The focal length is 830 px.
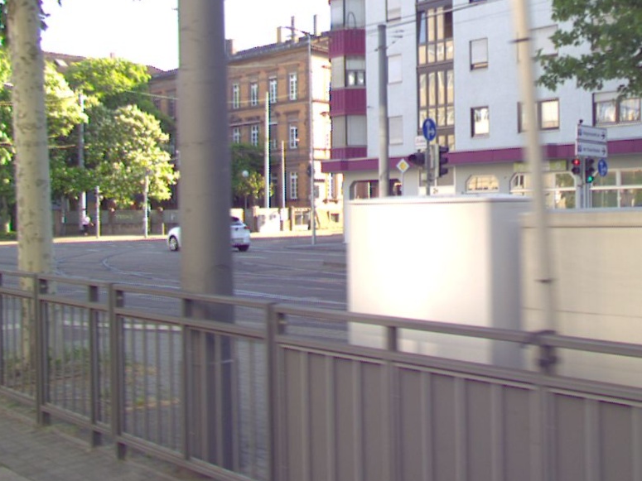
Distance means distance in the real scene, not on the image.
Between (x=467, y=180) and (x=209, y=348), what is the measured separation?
2558 cm

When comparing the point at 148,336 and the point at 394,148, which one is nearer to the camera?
the point at 148,336

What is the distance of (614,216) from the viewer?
1162 inches

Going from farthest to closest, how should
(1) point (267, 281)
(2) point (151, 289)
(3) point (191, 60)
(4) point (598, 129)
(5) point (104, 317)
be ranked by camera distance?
(4) point (598, 129)
(1) point (267, 281)
(2) point (151, 289)
(5) point (104, 317)
(3) point (191, 60)

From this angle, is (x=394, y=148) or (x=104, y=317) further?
(x=394, y=148)

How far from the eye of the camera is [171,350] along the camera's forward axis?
10.2 metres

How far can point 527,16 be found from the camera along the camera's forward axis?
253 centimetres

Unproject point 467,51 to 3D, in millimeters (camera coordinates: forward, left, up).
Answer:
(34129, -6171, 7729)

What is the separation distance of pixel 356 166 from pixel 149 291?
19.9m

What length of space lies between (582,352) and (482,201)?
82.2 ft

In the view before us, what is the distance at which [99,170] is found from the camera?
6236 cm

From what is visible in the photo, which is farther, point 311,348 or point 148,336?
point 148,336

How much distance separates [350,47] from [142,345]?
30.0 meters

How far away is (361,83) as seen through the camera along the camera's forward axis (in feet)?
128

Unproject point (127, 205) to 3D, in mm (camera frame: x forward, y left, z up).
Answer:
(60288, 13607, 2457)

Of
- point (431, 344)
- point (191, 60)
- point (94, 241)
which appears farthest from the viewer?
point (94, 241)

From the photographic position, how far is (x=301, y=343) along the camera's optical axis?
1114 centimetres

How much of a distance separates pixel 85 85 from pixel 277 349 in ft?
226

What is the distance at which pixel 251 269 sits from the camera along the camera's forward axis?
95.7 ft

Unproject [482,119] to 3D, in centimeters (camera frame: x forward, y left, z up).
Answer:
(3383, -673, 489)

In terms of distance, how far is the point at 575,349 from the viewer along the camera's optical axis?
9.67 m

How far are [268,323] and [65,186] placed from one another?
50.0m

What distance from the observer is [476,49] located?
111ft
